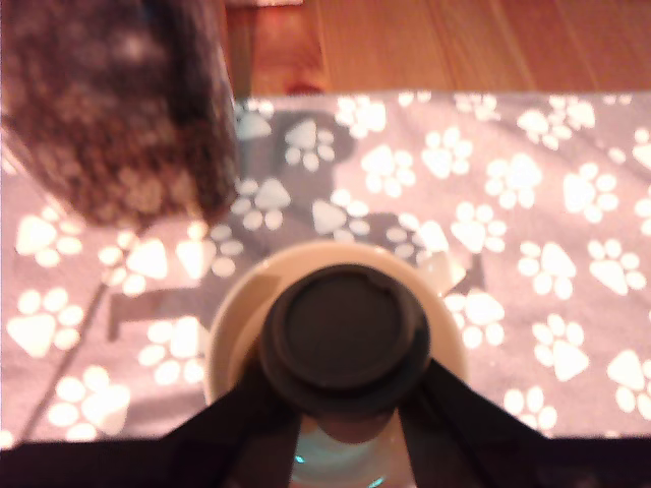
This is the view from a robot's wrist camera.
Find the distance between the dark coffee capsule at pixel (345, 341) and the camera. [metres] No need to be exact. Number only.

0.09

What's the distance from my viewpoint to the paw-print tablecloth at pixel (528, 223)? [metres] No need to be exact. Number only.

0.26

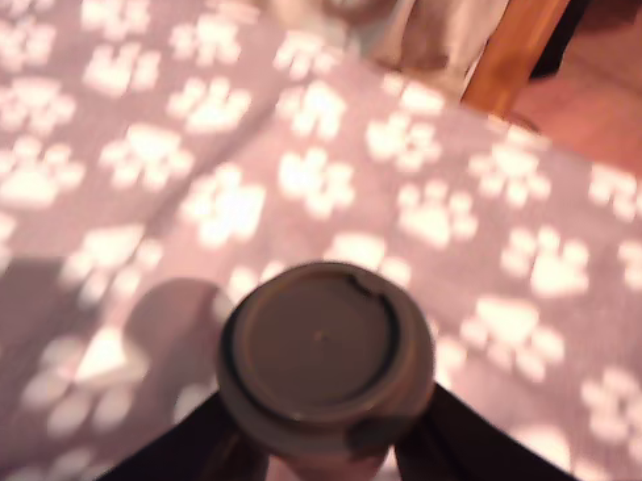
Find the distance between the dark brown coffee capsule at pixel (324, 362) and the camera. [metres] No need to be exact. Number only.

0.09

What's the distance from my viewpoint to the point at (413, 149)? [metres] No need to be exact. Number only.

0.26

